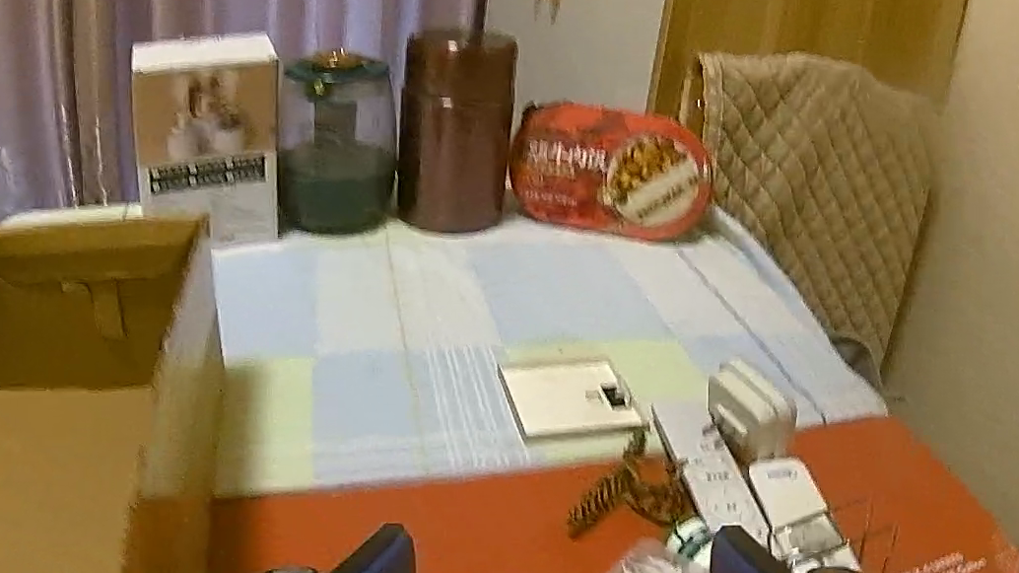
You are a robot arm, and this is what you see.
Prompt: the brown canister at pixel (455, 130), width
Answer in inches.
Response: I'd say 4.2 in.

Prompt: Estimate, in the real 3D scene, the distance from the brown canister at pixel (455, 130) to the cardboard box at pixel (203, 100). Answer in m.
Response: roughly 0.238 m

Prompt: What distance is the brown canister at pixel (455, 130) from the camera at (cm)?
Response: Somewhere near 66.8 cm.

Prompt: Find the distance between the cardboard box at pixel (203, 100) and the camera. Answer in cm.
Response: 54.7 cm, roughly.

